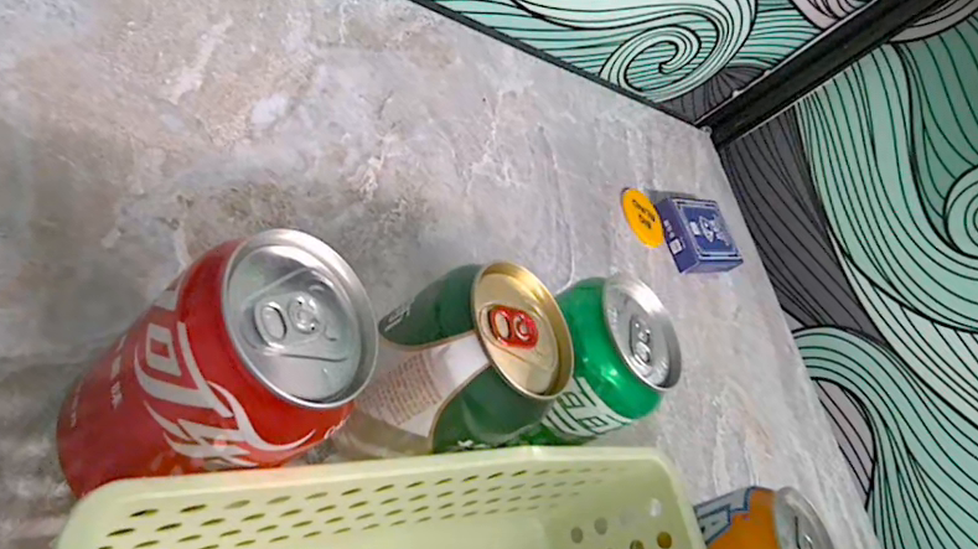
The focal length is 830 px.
In real life, the red can at pixel [224, 384] is about 99 mm long.
From the lens, the red can at pixel [224, 384] is about 231 mm away.
